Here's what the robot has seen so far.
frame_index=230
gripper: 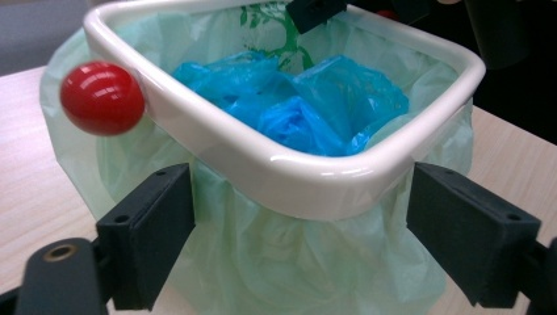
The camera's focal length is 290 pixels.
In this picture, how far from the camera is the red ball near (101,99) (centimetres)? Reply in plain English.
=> Around 9 centimetres.
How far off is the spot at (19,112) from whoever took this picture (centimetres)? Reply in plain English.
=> Approximately 29 centimetres.
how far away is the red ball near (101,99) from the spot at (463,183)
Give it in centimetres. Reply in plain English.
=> Approximately 11 centimetres.
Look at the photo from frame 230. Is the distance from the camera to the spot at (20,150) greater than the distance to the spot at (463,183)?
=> Yes.
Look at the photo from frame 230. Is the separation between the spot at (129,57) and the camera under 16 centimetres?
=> Yes.
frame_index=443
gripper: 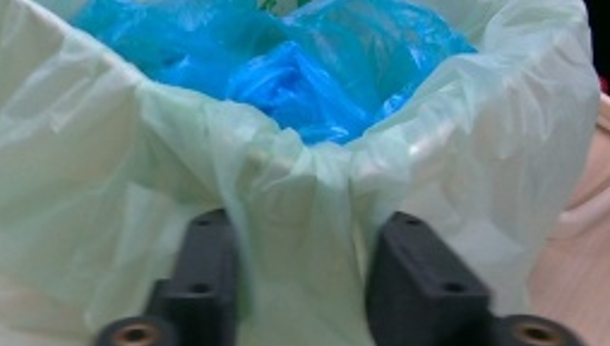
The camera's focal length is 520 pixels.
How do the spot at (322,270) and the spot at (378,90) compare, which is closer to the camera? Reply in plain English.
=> The spot at (322,270) is nearer.
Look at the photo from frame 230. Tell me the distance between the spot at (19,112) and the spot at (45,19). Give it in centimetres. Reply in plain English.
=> Best guess: 200 centimetres.
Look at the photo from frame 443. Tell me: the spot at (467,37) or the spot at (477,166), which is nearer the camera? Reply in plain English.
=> The spot at (477,166) is closest.
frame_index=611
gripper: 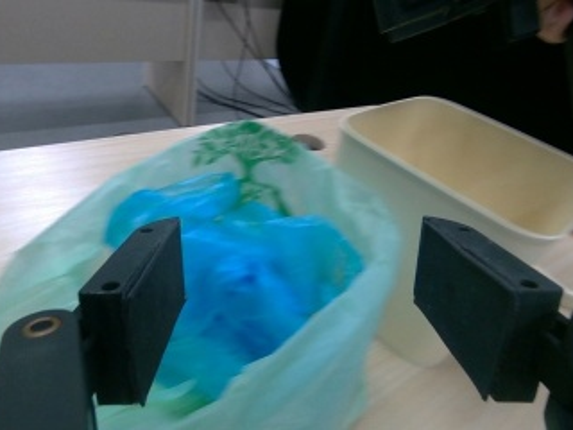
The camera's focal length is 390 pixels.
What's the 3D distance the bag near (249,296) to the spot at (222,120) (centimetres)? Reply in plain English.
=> Around 191 centimetres, point to point.
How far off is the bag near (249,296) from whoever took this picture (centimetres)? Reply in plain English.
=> Maybe 21 centimetres.
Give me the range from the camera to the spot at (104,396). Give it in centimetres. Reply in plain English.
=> It's 7 centimetres away.
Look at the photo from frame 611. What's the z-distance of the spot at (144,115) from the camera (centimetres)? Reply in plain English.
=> Looks like 189 centimetres.
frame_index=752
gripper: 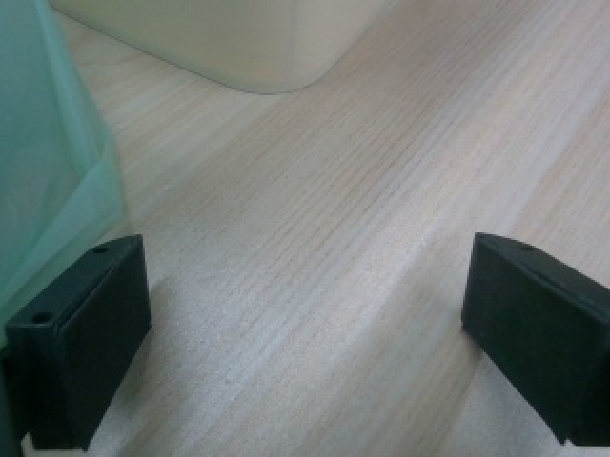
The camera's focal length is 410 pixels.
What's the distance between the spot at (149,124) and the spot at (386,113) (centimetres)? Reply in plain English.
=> That's roughly 8 centimetres.
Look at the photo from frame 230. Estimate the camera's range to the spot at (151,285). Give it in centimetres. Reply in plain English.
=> Depth: 7 centimetres.
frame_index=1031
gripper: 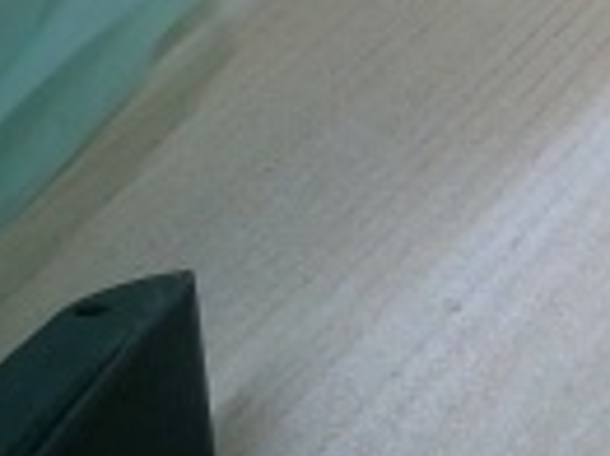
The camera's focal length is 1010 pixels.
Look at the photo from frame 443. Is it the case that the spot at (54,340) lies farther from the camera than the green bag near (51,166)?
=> Yes.
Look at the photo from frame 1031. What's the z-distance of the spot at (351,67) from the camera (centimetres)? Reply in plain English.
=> That's 13 centimetres.
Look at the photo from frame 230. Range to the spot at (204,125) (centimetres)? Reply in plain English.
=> Roughly 8 centimetres from the viewpoint.
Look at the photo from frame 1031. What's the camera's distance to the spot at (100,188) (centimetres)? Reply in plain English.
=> 13 centimetres.
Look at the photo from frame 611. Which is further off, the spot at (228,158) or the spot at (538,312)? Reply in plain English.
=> That's the spot at (228,158).
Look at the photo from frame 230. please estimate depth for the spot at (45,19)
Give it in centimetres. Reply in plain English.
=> 172 centimetres.
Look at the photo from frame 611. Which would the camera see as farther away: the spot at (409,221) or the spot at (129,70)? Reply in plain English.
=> The spot at (129,70), I'd say.
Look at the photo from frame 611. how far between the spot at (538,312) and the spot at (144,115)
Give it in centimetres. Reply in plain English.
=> Roughly 203 centimetres.
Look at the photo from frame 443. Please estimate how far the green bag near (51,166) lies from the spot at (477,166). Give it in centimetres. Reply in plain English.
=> Looks like 9 centimetres.
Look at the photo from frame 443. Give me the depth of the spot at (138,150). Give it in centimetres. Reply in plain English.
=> About 10 centimetres.
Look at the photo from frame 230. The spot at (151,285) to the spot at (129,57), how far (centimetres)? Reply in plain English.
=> Estimated: 7 centimetres.
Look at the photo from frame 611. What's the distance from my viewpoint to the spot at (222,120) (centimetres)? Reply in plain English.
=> Maybe 201 centimetres.
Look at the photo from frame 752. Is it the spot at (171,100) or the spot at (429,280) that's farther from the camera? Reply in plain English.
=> The spot at (171,100) is further away.
